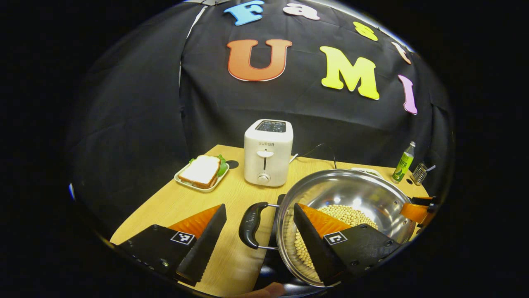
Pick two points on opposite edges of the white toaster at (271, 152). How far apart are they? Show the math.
True size ≈ 11.1 cm
Opposite edges: (244, 152), (291, 152)
Size in the image = 291 - 244 = 47 px
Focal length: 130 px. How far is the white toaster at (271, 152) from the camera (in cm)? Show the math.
Depth = focal length · true size / size in the image = 130 · 11.1 / 47 = 30.7 cm
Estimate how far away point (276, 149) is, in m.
0.294
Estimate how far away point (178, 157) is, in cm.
57.6
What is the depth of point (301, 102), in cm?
52.8
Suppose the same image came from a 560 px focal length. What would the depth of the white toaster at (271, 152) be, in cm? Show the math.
Depth = focal length · true size / size in the image = 560 · 11.1 / 47 = 132.3 cm
